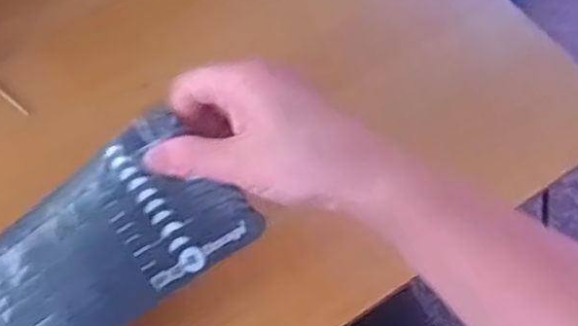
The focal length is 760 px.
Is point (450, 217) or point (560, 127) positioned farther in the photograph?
point (560, 127)

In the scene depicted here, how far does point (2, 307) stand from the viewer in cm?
40.4

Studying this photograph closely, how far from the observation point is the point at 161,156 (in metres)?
0.38

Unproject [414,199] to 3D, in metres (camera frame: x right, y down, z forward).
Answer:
(0.057, 0.017, 0.355)

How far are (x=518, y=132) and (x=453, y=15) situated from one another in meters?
0.11

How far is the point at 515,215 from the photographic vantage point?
0.36 metres

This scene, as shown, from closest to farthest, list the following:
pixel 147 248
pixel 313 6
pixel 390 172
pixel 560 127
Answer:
pixel 390 172
pixel 147 248
pixel 560 127
pixel 313 6

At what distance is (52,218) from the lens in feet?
1.38

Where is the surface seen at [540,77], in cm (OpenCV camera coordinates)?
(18.8, -6.4, 60.2)

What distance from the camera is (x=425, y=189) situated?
0.35m

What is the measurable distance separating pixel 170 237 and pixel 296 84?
10.5cm

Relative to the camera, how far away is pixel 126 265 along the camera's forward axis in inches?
15.54

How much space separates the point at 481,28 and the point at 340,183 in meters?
0.31

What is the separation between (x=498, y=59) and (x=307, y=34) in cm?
17.3

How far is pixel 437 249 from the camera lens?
0.37 m

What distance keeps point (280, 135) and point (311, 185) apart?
0.03 m

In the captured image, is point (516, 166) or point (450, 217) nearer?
point (450, 217)

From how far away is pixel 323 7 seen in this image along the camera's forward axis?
68.7cm

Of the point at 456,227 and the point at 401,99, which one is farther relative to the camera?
the point at 401,99

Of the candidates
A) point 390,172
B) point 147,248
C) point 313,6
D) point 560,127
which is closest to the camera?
point 390,172

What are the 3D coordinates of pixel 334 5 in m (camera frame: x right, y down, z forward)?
(0.039, -0.137, 0.684)

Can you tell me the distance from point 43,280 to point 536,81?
15.67 inches

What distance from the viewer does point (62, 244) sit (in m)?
0.41
